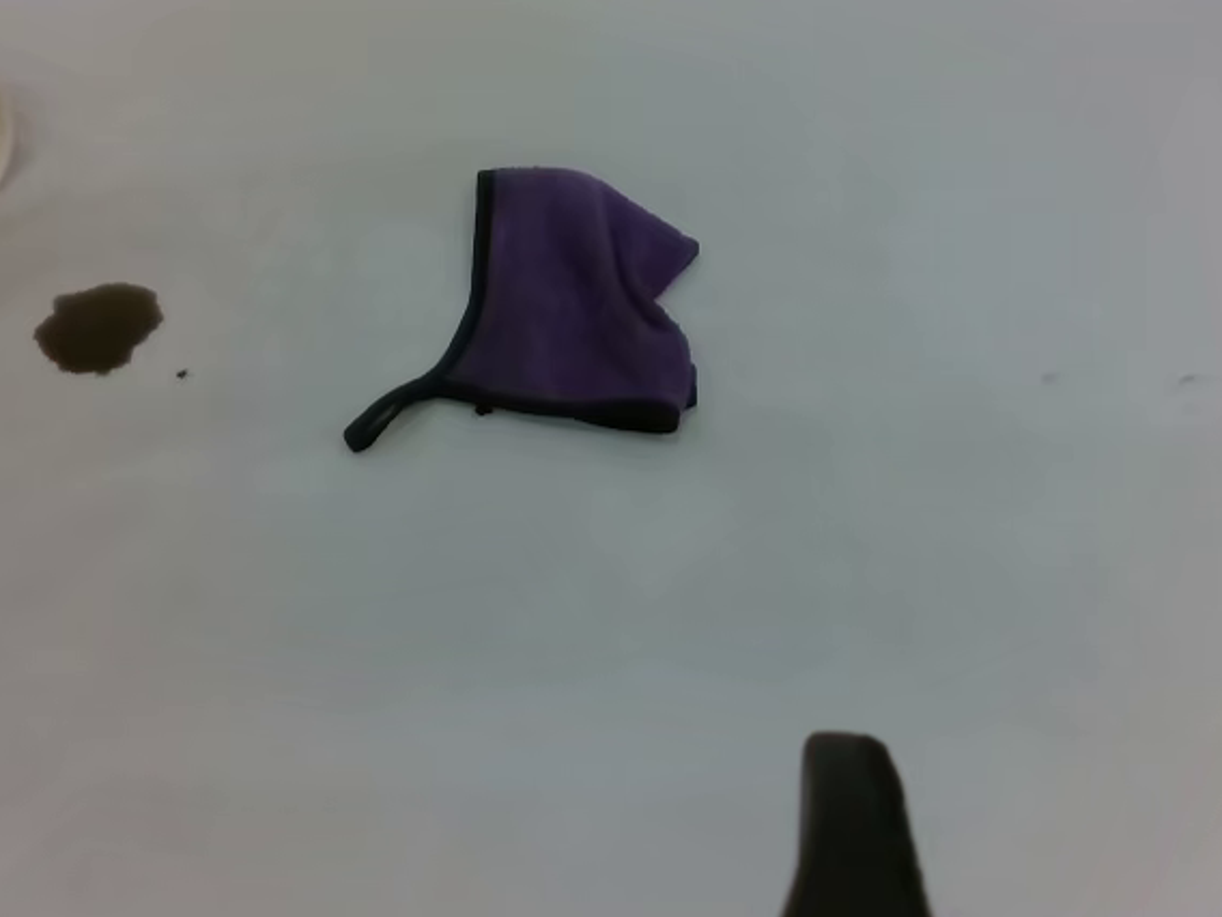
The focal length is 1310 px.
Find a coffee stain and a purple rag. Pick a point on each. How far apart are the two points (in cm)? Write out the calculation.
Coffee stain: pixel (97, 326), depth ≈ 58.5 cm
Purple rag: pixel (575, 304), depth ≈ 58.3 cm
Difference in the image plane ≈ 21.2 cm
Depth difference = 58.5 - 58.3 = 0.2 cm
Straight-line distance = sqrt(difference in the image plane^2 + depth difference^2) = sqrt(21.2^2 + 0.2^2) = 21.2 cm
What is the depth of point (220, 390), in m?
0.567
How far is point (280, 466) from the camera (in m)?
0.547
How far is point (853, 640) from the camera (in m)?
0.506
